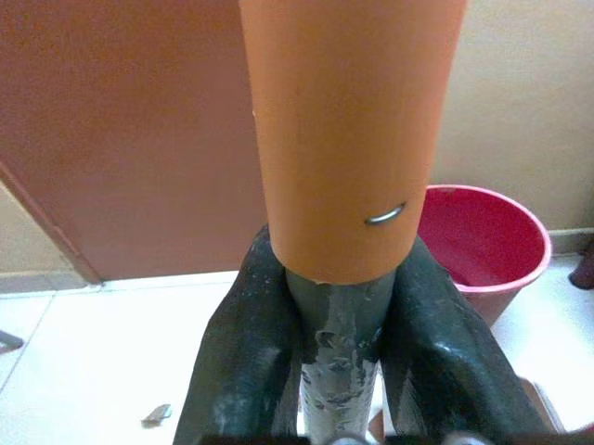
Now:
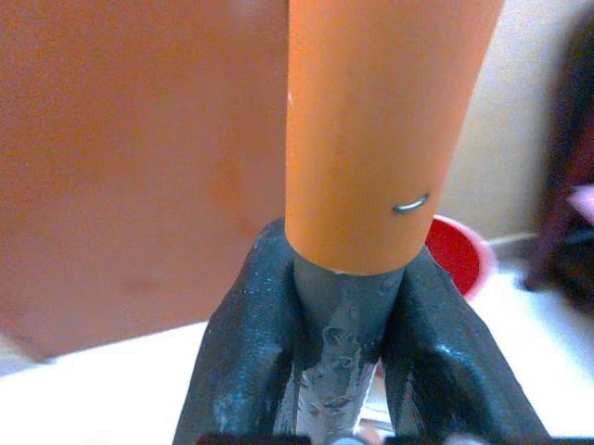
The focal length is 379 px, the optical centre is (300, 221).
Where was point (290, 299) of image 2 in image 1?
on the gripper
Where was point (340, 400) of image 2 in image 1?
on the gripper
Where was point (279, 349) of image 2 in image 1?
on the gripper
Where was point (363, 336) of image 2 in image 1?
on the gripper
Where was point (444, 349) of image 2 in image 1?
on the gripper
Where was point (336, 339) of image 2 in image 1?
on the gripper
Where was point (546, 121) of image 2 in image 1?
out of view
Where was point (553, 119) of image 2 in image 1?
out of view
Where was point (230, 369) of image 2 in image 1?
on the gripper
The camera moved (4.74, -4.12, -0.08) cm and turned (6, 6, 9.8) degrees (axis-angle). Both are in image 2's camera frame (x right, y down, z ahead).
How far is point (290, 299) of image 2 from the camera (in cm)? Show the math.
In image 1: it moves with the camera, so can't triangulate
Depth ~ 6.7 cm
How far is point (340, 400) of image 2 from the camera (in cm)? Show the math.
In image 1: it moves with the camera, so can't triangulate
Depth ~ 8.6 cm
